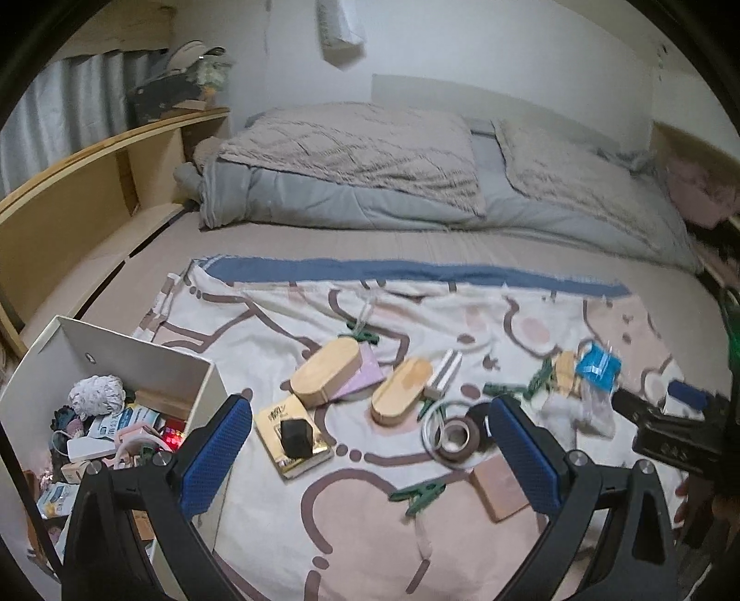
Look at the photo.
Give me the direct distance from the yellow book at (274, 422) to the patterned cloth at (370, 508). Roughly is fine.
5 inches

Compute the depth of the patterned cloth at (370, 508) in camera coordinates. Roughly is fine.
8 inches

does the white box at (138, 364) exceed 14 inches in distance from the camera
no

